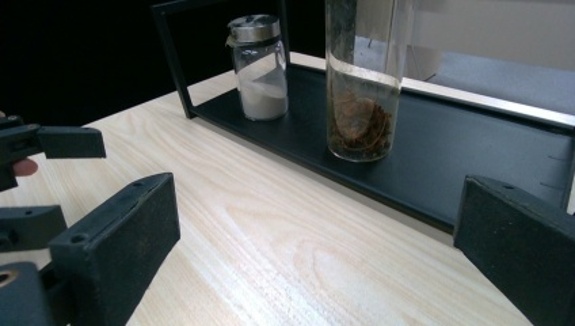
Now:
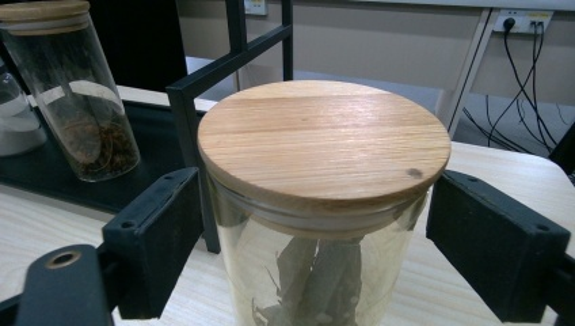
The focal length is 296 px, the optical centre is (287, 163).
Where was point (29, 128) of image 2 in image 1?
[278, 96]
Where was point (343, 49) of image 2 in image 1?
[553, 30]
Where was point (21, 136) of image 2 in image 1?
[272, 102]
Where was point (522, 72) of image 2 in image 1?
out of view
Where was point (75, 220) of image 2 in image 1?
[341, 200]
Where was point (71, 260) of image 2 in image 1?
on the gripper
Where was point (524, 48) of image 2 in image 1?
out of view
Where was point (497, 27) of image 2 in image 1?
out of view
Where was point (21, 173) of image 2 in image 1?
[276, 139]
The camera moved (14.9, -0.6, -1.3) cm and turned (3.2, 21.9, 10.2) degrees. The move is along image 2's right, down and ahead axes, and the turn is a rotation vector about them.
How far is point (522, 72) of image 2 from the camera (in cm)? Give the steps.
Match in image 1: out of view, so can't triangulate
Depth ~ 120.9 cm
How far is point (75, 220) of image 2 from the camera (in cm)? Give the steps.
Match in image 1: (341, 200)
Lens distortion: small
Corrected for the turn = (341, 200) rotated by (-3.2, -21.9, -10.2) degrees = (234, 217)
Shift in x = 234 - 75 = 159 px
Pixels from centre = 234 - 287 = -53 px
Depth = (focal length * move right - pixels from centre * move ahead) / shift = (296 * 14.9 - (-53) * (-1.3)) / 159 = (4410.4 - 68.9) / 159 = 4341.5 / 159 = 27.3 cm
